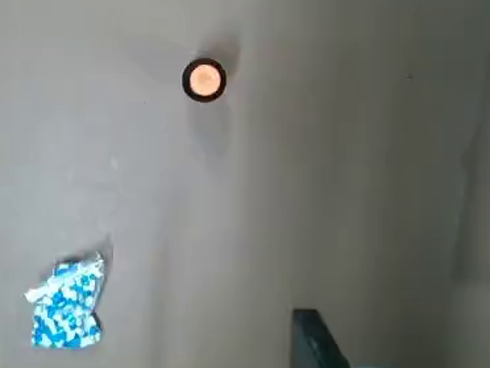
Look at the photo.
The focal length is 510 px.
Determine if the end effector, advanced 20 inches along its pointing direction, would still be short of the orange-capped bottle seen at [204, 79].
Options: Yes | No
No
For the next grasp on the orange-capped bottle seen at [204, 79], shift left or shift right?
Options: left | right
right
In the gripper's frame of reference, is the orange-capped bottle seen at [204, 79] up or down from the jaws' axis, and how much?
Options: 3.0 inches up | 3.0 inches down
3.0 inches up
